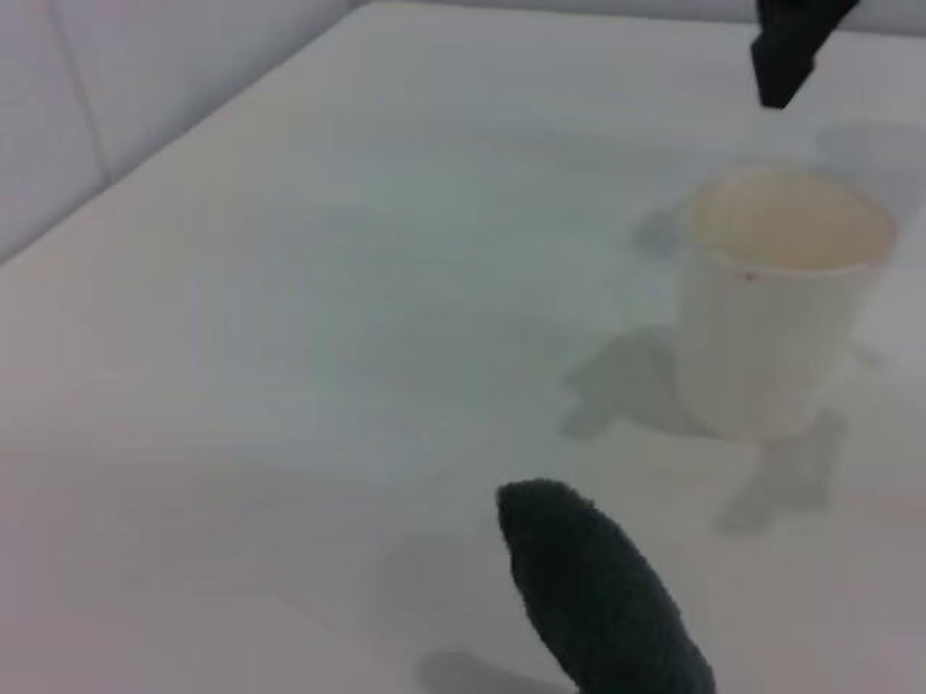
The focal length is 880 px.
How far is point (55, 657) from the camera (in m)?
0.264
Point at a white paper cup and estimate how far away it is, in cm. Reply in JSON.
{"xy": [786, 246], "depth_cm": 33.2}
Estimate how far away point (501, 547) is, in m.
0.296
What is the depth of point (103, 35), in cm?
49.7
